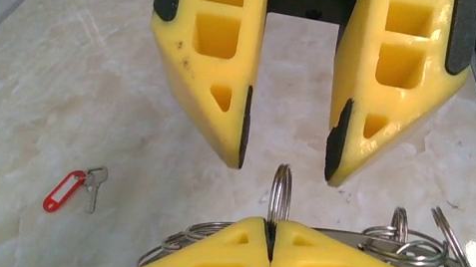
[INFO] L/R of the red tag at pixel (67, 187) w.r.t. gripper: Left.
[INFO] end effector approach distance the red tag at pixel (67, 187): 24.2cm.
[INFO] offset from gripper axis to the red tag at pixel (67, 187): Left: 20.4cm, down: 18.0cm.
